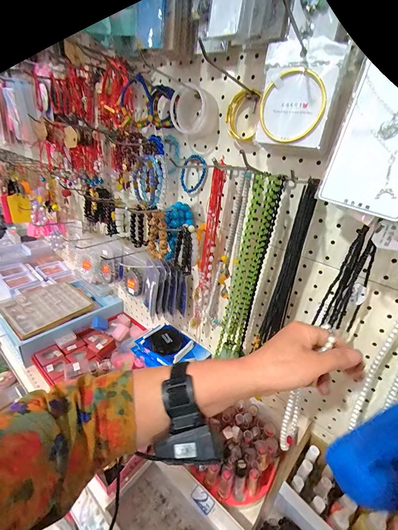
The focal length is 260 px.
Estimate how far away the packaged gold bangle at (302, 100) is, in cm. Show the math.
Opposite edges: (311, 37), (296, 147)
Real size ≈ 13.0 cm
Size in pixels = √((311 − 296)² + (147 − 37)²) = 111 px
Distance from the camera = focal length × real size ÷ size in pixels = 260 × 13.0 ÷ 111 = 30.5 cm
